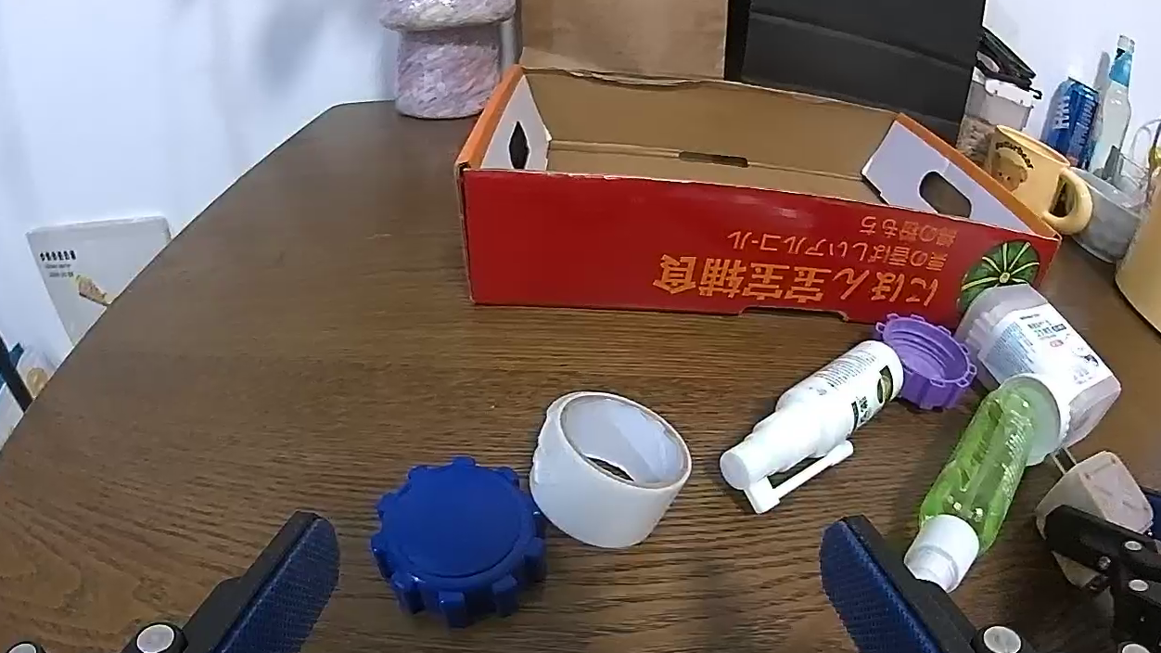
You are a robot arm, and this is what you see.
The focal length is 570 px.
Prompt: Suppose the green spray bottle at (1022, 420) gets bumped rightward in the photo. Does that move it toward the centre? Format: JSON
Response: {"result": "no"}

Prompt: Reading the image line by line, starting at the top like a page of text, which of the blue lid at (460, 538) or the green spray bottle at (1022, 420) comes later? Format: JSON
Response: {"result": "the blue lid"}

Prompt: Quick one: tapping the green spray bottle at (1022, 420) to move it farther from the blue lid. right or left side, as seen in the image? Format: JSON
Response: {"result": "left"}

